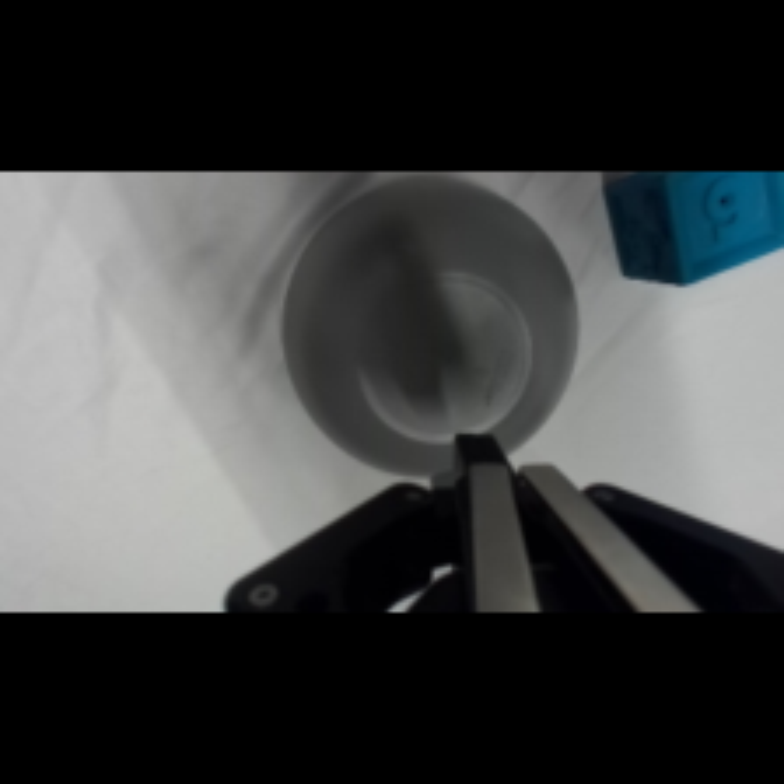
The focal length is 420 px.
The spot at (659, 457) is 0.0 cm above the table.
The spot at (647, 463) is 0.0 cm above the table.
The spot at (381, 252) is 5.1 cm above the table.
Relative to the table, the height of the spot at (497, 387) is 6.6 cm.
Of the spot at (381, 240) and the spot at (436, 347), the spot at (436, 347) is higher.
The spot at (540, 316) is 5.2 cm above the table.
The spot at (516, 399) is 6.4 cm above the table.
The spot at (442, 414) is 6.7 cm above the table.
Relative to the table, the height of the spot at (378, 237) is 4.4 cm.
